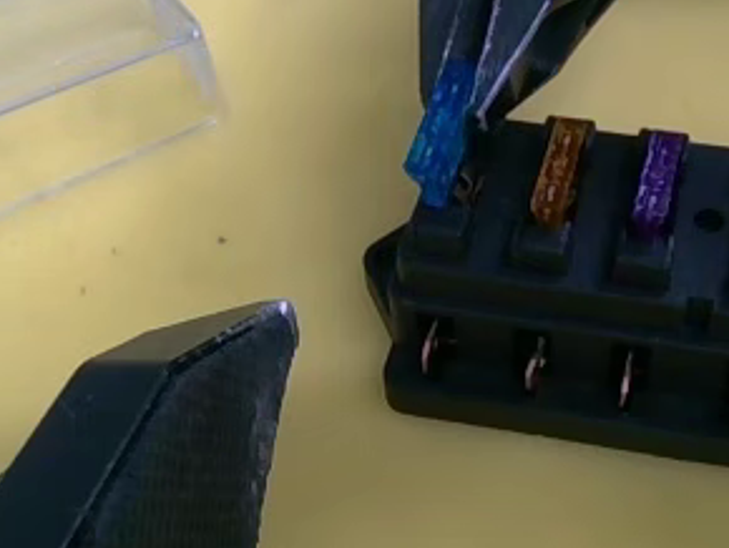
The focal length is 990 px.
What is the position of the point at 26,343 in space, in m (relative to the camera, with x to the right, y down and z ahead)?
(-0.055, 0.012, 0.178)

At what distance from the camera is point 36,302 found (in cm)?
18.4

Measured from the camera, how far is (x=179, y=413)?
7.8 centimetres

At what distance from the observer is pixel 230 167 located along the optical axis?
199mm

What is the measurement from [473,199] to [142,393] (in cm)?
8.5

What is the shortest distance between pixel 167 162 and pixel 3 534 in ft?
0.463

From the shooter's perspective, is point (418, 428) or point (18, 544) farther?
point (418, 428)

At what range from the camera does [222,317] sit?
0.324 feet

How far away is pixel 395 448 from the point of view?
160mm

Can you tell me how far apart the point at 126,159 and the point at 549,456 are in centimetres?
10.1

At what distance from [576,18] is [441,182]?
3.5 centimetres

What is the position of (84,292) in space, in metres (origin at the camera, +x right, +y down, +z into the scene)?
(-0.048, 0.003, 0.184)

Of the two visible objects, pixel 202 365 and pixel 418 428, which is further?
pixel 418 428

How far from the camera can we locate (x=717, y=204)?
0.480 ft

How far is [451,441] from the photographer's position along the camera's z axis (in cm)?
15.9

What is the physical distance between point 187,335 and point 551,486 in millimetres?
80

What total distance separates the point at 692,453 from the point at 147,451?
0.102m

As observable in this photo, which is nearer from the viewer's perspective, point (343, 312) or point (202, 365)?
point (202, 365)

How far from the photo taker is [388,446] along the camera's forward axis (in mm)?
160

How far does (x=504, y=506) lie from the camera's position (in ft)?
0.495

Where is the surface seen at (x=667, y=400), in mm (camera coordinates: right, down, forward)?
(47, 20, 149)
